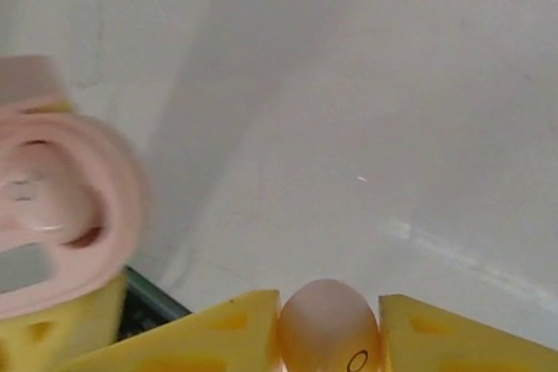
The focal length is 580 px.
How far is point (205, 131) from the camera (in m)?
0.436
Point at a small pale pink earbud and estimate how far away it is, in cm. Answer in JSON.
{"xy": [51, 201], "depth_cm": 11.3}
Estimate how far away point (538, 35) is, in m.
0.283
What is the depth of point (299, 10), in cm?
37.1
